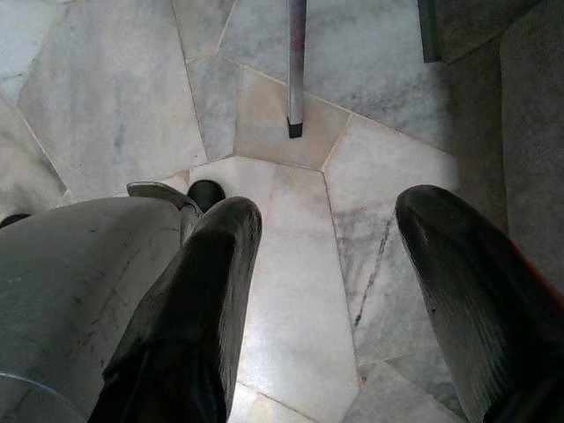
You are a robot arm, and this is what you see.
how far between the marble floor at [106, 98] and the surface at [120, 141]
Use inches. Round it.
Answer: ~3 in
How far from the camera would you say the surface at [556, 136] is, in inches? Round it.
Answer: ~13 in
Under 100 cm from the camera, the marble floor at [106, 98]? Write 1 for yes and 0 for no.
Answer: 1
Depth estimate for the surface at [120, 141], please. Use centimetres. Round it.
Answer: ~58 cm
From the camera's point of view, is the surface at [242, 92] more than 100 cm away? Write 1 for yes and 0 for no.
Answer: 0
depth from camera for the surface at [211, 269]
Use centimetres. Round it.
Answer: ~6 cm
